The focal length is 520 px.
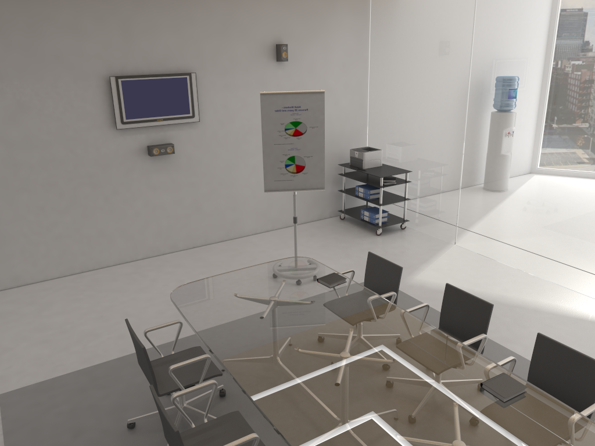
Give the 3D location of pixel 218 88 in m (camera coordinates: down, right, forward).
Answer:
(-1.69, -0.99, 6.48)

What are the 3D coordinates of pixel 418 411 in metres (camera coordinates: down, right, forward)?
(0.97, 0.63, 2.66)

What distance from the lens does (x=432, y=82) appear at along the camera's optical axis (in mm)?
6613

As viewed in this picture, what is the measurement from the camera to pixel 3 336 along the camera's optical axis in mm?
4840

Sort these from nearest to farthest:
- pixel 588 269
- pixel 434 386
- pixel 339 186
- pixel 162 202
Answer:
pixel 434 386
pixel 588 269
pixel 162 202
pixel 339 186

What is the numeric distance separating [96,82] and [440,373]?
4774mm

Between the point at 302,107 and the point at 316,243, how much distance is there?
222cm

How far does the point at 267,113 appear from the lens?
531 cm

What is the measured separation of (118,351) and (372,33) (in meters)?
5.47

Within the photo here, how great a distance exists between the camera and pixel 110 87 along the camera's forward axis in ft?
19.0

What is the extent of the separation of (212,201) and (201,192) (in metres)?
0.22

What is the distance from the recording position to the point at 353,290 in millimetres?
3985

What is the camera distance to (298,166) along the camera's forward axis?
5514 mm

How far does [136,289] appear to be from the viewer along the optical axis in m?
5.73

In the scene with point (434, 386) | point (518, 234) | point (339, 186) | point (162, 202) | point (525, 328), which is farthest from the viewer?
point (339, 186)

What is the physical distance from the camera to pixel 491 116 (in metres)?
5.95

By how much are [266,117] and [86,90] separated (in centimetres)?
207

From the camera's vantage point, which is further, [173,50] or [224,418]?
[173,50]

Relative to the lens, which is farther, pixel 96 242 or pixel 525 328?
pixel 96 242

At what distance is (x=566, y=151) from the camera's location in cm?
526

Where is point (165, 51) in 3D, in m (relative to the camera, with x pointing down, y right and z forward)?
(-2.00, -1.54, 6.02)

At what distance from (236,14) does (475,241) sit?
4.11 metres

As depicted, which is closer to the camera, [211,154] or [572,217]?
[572,217]
